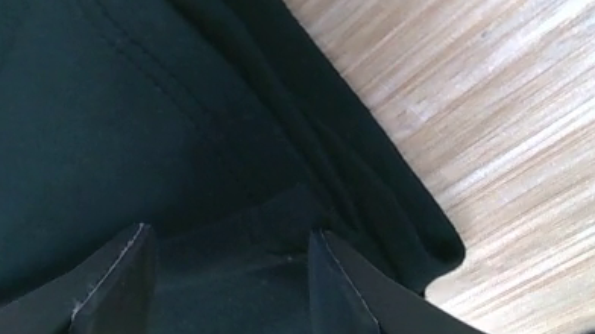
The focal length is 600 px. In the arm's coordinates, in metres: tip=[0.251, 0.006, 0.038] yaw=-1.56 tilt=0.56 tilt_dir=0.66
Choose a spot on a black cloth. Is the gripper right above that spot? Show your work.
Black cloth: at (123, 76)
Where the gripper would land: (253, 204)
Offset right in the image ≈ -0.036 m
Offset up in the image ≈ 0.034 m
Image right, in the arm's axes = (cos(yaw), sin(yaw)) = (cos(-1.56), sin(-1.56)) = (0.011, -1.000)
Image up, in the arm's axes = (-sin(yaw), cos(yaw)) = (1.000, 0.011)
Move = offset right × image right + offset up × image up = -0.036 × (0.011, -1.000) + 0.034 × (1.000, 0.011) = (0.034, 0.036) m
Target = tip + move = (0.251, 0.006) + (0.034, 0.036) = (0.285, 0.042) m
Length of the move = √(0.034² + 0.036²) = 0.050 m
Lined up (within 0.02 m)? 0.050 ≥ 0.02, so no
